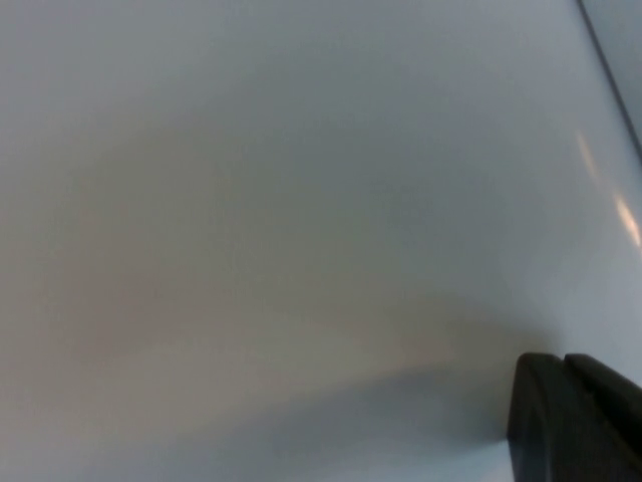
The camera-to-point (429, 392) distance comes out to 12 centimeters.
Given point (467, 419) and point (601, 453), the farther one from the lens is point (467, 419).
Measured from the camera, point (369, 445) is 12 centimeters away.
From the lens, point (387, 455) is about 12 centimeters away.
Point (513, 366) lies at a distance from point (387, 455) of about 3 centimeters.
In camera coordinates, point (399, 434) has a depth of 12 centimeters.
